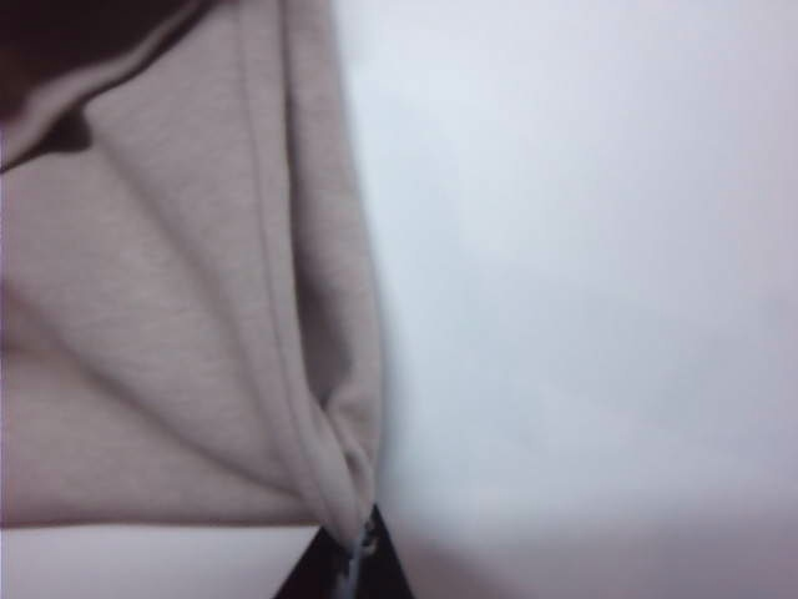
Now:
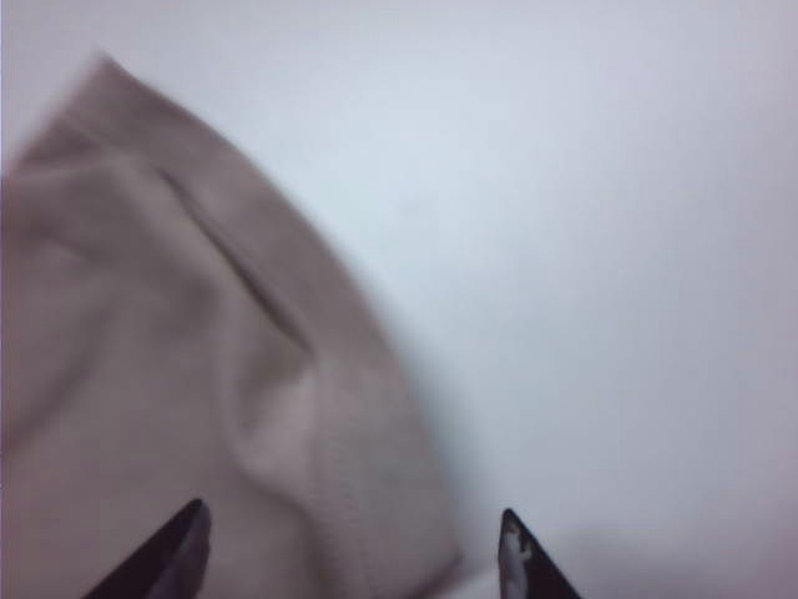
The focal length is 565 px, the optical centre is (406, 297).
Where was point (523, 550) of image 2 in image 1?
on the gripper
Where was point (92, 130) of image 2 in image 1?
out of view
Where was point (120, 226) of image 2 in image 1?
out of view
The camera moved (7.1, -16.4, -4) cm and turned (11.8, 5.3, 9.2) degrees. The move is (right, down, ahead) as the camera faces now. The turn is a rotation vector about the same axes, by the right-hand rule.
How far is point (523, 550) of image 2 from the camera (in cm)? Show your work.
Same point in image 1: it moves with the camera, so can't triangulate
Depth by eye ≈ 9.7 cm
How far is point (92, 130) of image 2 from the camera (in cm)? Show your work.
Same point in image 1: out of view, so can't triangulate
Depth by eye ≈ 18.8 cm
